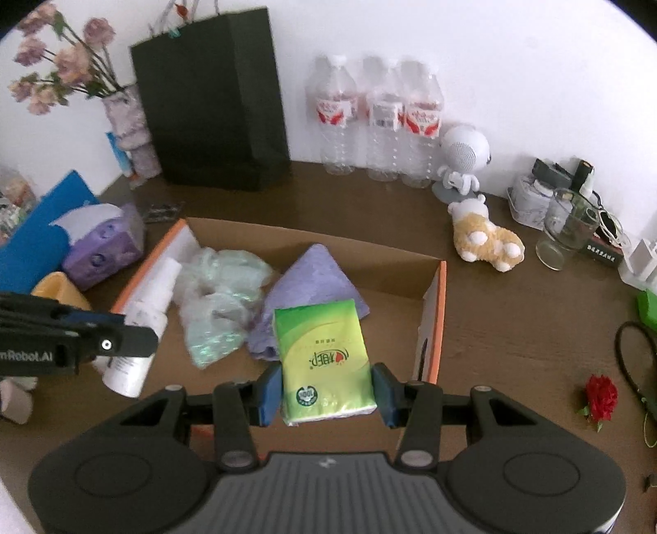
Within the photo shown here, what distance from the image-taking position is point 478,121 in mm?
411

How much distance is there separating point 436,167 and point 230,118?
35.6cm

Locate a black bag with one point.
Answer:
(213,99)

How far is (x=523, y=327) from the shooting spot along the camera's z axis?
0.333 m

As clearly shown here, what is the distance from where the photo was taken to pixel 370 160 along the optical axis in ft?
1.668

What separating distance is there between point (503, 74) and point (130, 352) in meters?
0.574

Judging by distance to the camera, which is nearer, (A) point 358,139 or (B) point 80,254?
(B) point 80,254

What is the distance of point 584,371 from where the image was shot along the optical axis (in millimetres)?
285

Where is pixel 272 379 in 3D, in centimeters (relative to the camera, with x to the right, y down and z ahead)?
(-2.2, 3.3, 11.8)

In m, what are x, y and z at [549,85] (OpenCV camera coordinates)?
(0.353, -0.338, 0.302)

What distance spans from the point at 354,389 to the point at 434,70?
459 mm

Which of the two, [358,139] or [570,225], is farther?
[358,139]

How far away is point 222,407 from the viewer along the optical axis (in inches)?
3.03

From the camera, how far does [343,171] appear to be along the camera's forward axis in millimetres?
538

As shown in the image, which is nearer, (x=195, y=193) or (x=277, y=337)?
(x=277, y=337)

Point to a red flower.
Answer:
(600, 394)

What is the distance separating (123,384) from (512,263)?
0.444 m

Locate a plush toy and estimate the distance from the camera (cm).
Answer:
[488,238], 35.9 cm

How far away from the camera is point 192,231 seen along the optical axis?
0.389 meters

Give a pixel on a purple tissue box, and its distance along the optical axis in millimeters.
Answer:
[102, 251], 374 millimeters

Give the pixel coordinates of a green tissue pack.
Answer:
(325, 361)

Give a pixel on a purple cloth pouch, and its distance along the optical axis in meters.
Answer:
(316, 270), 0.325 meters

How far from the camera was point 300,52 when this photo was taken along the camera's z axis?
0.403 m
